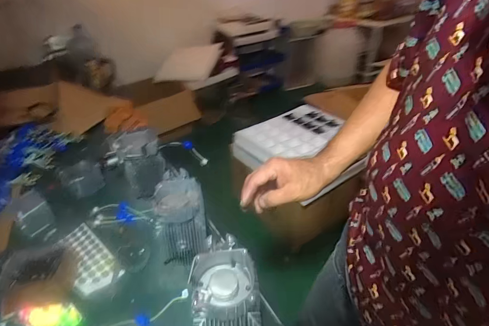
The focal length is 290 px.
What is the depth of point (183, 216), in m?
0.711
